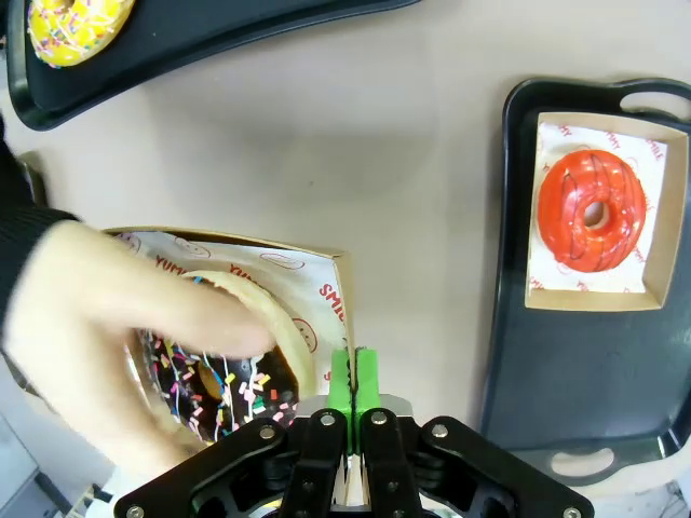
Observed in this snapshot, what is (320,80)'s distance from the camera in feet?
0.894

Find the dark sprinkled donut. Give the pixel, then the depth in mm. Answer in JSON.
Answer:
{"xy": [221, 390], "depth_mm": 155}

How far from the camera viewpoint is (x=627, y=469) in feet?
1.213

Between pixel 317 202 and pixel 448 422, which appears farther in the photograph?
pixel 317 202

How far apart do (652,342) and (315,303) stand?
350 mm

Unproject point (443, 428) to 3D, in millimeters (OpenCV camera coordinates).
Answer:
(25, 44, 99)

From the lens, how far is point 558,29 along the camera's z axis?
21.9cm

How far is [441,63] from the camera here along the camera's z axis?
250 millimetres

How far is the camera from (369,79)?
0.265 meters

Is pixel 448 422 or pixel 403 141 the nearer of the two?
pixel 448 422

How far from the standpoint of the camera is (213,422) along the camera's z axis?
160mm

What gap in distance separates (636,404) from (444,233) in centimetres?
29.7

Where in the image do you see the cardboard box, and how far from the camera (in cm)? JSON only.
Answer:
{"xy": [325, 271], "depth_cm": 14.2}

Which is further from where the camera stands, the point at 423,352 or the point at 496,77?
the point at 423,352

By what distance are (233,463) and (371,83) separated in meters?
0.261

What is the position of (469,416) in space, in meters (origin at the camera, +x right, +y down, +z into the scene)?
(0.120, 0.150, 0.365)

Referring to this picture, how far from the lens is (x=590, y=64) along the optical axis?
224 mm

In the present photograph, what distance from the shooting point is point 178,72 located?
0.288 m

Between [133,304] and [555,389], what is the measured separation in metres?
0.366
